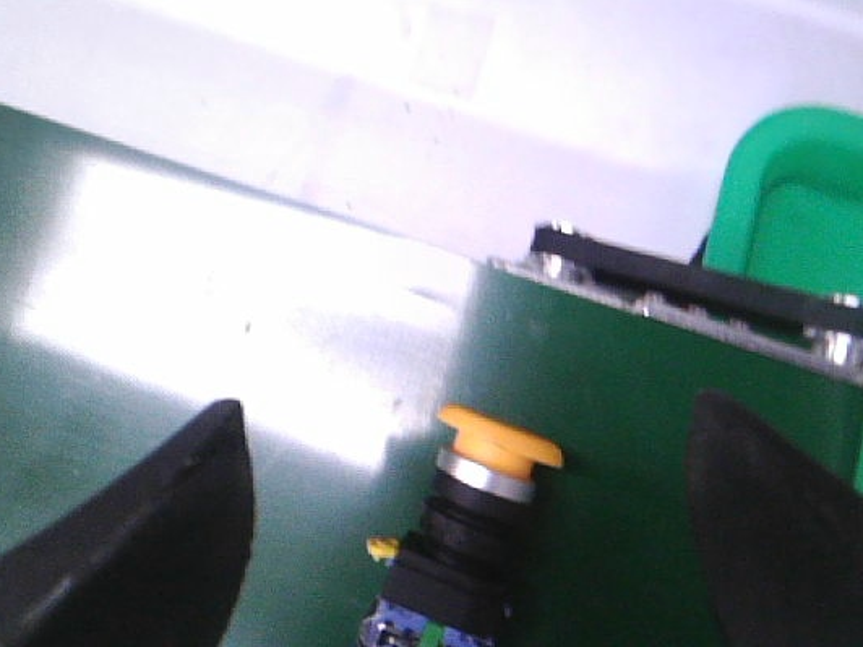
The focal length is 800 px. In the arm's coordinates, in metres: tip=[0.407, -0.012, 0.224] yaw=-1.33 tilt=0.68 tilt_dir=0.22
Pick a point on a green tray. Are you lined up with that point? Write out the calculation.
Green tray: at (839, 201)
Going straight down, the gripper lands at: (480, 482)
Offset right in the image ~ 0.154 m
Offset up in the image ~ 0.114 m
Image right, in the arm's axes = (cos(yaw), sin(yaw)) = (cos(-1.33), sin(-1.33)) = (0.238, -0.971)
Image up, in the arm's axes = (-sin(yaw), cos(yaw)) = (0.971, 0.238)
Move = offset right * image right + offset up * image up = 0.154 * (0.238, -0.971) + 0.114 * (0.971, 0.238) = (0.147, -0.122) m
New position = tip + move = (0.407, -0.012) + (0.147, -0.122) = (0.554, -0.134) m
Distance to move = sqrt(0.147**2 + (-0.122)**2) = 0.191 m
Lined up (within 0.02 m)? 0.191 >= 0.02, so no
